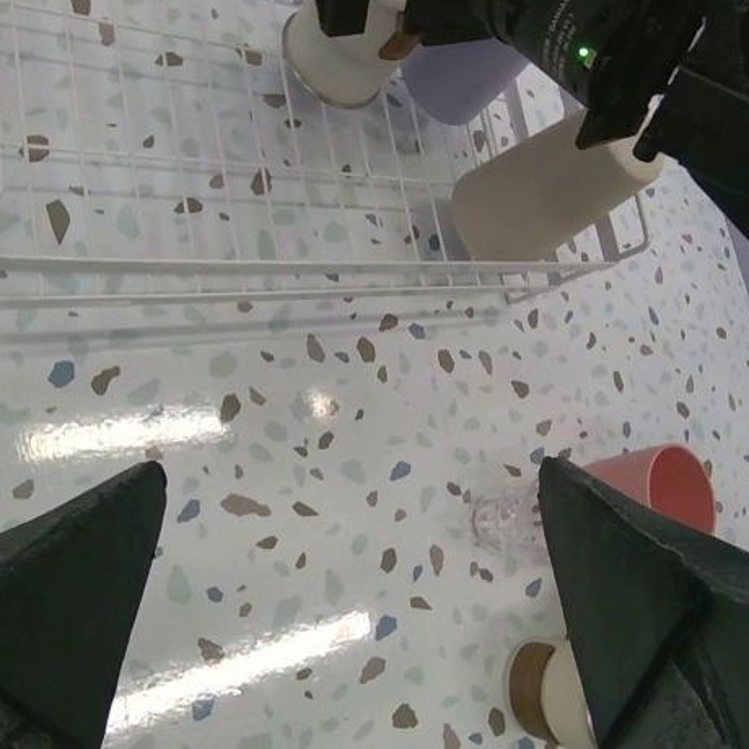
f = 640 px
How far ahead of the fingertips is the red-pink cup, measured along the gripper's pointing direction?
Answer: Along the gripper's pointing direction, the red-pink cup lies ahead of the fingertips by 172 mm.
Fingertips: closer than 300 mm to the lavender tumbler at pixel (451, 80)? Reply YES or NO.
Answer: NO
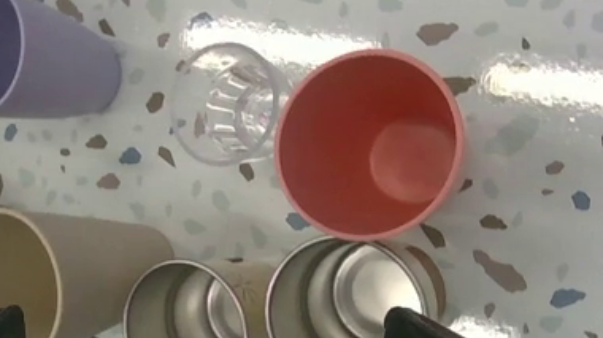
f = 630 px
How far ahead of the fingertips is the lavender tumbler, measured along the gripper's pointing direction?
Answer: Along the gripper's pointing direction, the lavender tumbler lies ahead of the fingertips by 223 mm.
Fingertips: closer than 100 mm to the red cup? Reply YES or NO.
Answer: NO
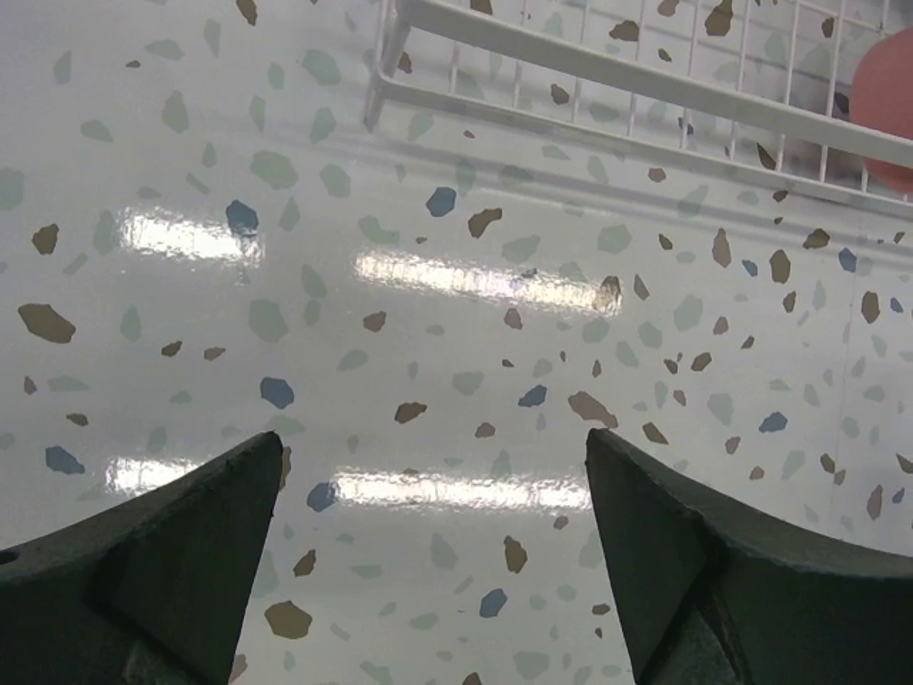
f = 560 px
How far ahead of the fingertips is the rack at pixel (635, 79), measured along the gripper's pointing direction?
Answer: Along the gripper's pointing direction, the rack lies ahead of the fingertips by 95 mm.
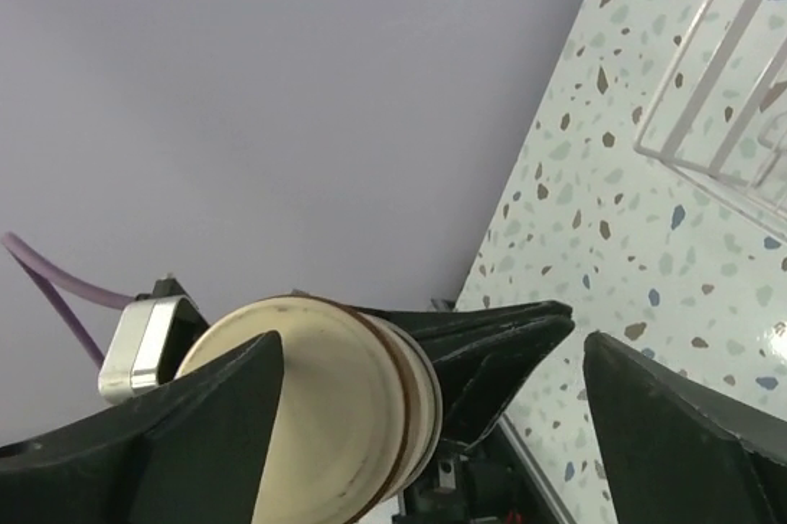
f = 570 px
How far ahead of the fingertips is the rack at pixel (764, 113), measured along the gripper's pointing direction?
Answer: Along the gripper's pointing direction, the rack lies ahead of the fingertips by 291 mm.
